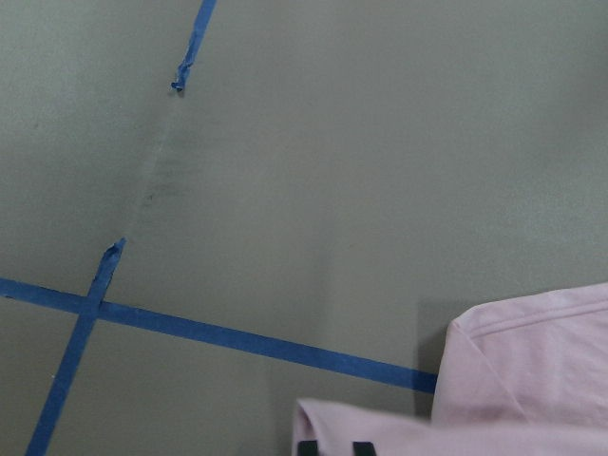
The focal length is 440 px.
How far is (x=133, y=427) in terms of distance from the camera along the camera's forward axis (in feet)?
0.73

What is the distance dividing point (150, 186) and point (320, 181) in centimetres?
10.5

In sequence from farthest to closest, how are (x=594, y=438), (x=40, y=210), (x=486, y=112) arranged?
1. (x=486, y=112)
2. (x=40, y=210)
3. (x=594, y=438)

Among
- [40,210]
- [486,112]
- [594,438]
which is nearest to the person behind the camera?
[594,438]

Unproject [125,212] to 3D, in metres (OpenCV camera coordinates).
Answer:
(-0.107, -0.011, 0.266)

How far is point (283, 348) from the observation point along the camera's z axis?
0.24m

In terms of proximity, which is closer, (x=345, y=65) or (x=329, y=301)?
(x=329, y=301)

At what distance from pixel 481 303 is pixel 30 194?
0.900 ft

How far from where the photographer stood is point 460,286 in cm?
24.9

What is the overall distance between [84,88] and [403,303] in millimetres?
250

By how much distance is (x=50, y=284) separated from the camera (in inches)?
9.86

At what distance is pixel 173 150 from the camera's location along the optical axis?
0.28 m

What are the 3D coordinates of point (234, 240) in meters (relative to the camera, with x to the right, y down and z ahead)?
(-0.041, 0.006, 0.259)

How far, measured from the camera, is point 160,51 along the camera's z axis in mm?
308

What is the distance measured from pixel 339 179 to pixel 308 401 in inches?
5.10

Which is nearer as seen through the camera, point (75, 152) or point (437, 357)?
point (437, 357)

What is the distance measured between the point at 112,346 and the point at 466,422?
18.8 cm

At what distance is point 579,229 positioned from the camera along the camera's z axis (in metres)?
0.26

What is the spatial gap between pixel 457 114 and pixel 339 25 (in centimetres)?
10.7

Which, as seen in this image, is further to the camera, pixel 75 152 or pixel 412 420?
pixel 75 152

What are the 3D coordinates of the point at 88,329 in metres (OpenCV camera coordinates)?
(-0.118, 0.054, 0.241)

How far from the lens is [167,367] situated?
234mm

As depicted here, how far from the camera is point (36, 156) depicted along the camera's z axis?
0.28m
